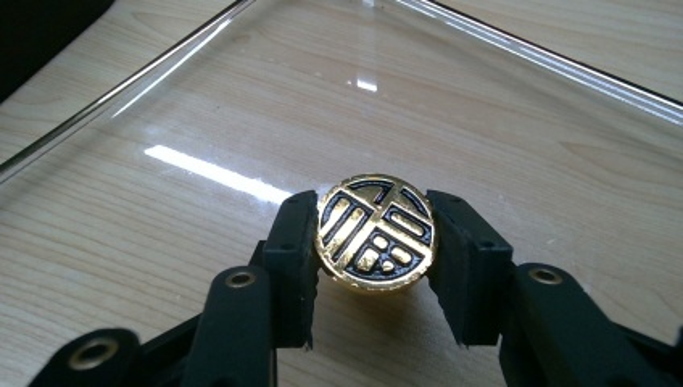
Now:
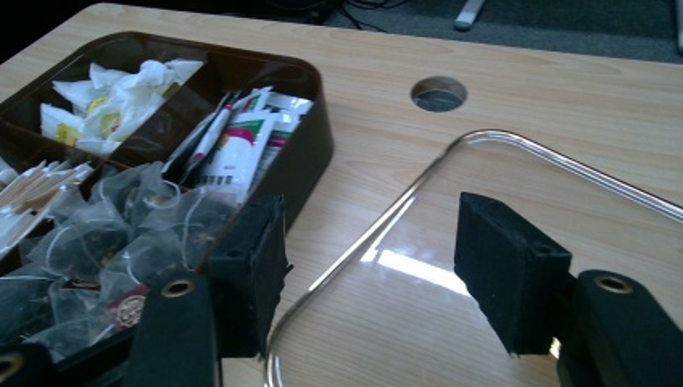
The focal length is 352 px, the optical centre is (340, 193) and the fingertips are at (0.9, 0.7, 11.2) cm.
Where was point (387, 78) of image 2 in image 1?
out of view
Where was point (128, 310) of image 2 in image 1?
out of view
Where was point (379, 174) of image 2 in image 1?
[175, 32]
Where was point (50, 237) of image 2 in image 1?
out of view
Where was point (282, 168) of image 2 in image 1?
out of view
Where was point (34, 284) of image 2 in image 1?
out of view
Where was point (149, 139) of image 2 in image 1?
out of view
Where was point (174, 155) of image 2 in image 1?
out of view
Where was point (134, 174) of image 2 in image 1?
out of view
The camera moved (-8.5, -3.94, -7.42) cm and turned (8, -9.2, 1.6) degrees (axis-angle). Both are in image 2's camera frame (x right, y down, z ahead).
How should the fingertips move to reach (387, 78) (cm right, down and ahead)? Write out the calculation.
In image 1: out of view, so can't triangulate
Depth by eye ≈ 33.8 cm
Right of the camera = (x - centre x) * depth / focal length = (387 - 340) * 33.8 / 352 = 4.5 cm
Down from the camera = (y - centre y) * depth / focal length = (78 - 193) * 33.8 / 352 = -11.0 cm
Offset = (right, down, depth) - fingertips = (4.5, -11.0, 33.8) - (0.9, 0.7, 11.2) = (3.6, -11.7, 22.6) cm
Would the fingertips close on that exact spot? no
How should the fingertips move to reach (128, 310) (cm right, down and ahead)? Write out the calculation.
In image 1: out of view, so can't triangulate
Depth by eye ≈ 17.3 cm
Right of the camera ≈ -10.6 cm
Down from the camera ≈ 5.8 cm
Offset = (right, down, depth) - fingertips = (-10.6, 5.8, 17.3) - (0.9, 0.7, 11.2) = (-11.5, 5.1, 6.1) cm
Would the fingertips close on that exact spot? no
